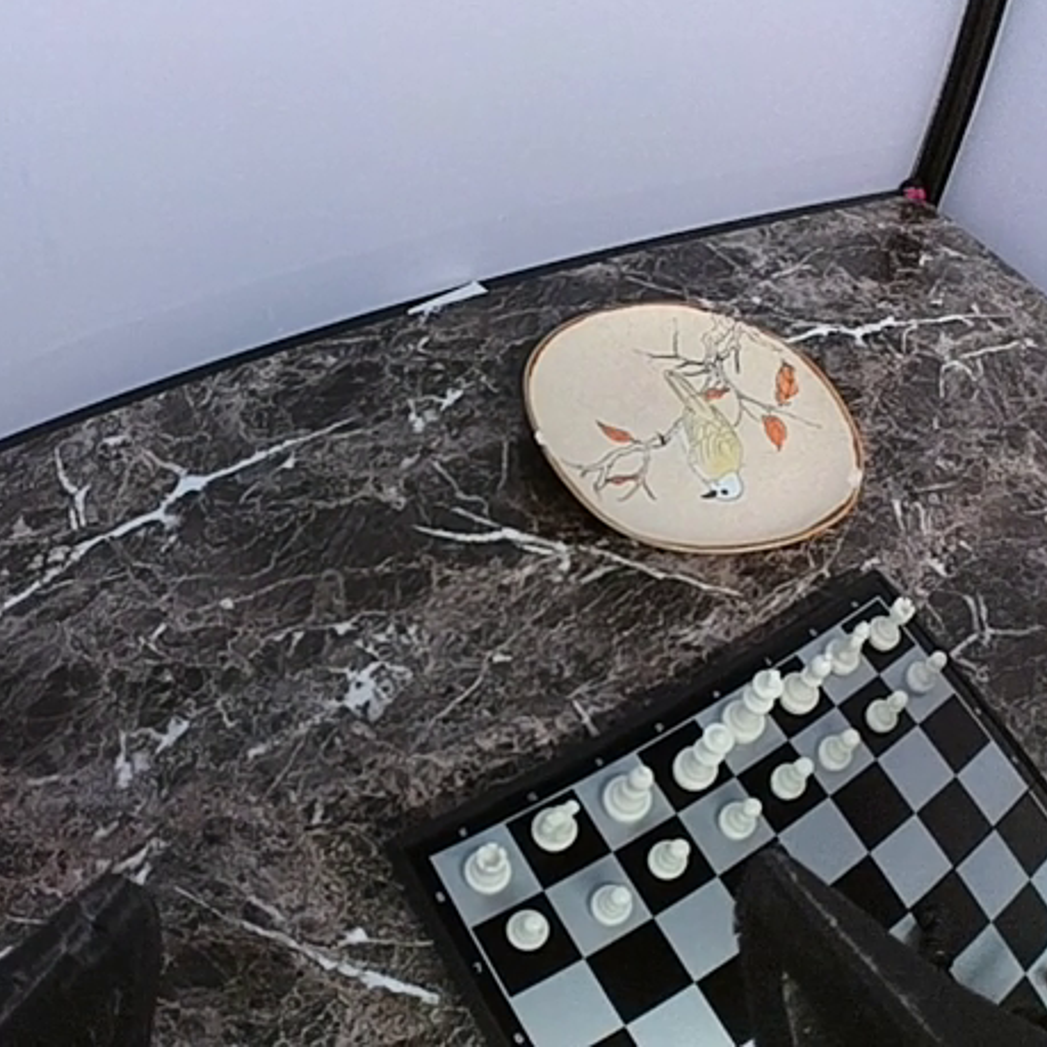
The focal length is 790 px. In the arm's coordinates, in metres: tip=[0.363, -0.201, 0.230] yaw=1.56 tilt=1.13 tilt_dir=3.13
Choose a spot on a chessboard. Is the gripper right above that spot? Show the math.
Chessboard: at (575, 893)
Spot straight below the gripper: (446, 1015)
Gap right in the image ≈ 0.050 m
Gap up in the image ≈ 0.046 m
Image right, in the arm's axes = (cos(yaw), sin(yaw)) = (cos(1.56), sin(1.56)) = (0.011, 1.000)
Image up, in the arm's axes = (-sin(yaw), cos(yaw)) = (-1.000, 0.011)
Move = gap right × image right + gap up × image up = 0.050 × (0.011, 1.000) + 0.046 × (-1.000, 0.011) = (-0.045, 0.051) m
Target = tip + move = (0.363, -0.201) + (-0.045, 0.051) = (0.318, -0.150) m
Length of the move = √((-0.045)² + 0.051²) = 0.068 m
Lined up (within 0.02 m)? 0.068 ≥ 0.02, so no
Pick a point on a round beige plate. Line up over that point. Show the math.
Round beige plate: at (692, 429)
Spot straight below the gripper: (446, 1015)
Gap right in the image ≈ 0.144 m
Gap up in the image ≈ 0.296 m
Image right, in the arm's axes = (cos(yaw), sin(yaw)) = (cos(1.56), sin(1.56)) = (0.011, 1.000)
Image up, in the arm's axes = (-sin(yaw), cos(yaw)) = (-1.000, 0.011)
Move = gap right × image right + gap up × image up = 0.144 × (0.011, 1.000) + 0.296 × (-1.000, 0.011) = (-0.294, 0.147) m
Target = tip + move = (0.363, -0.201) + (-0.294, 0.147) = (0.069, -0.054) m
Length of the move = √((-0.294)² + 0.147²) = 0.329 m
Already lined up (within 0.02 m)? 0.329 ≥ 0.02, so no
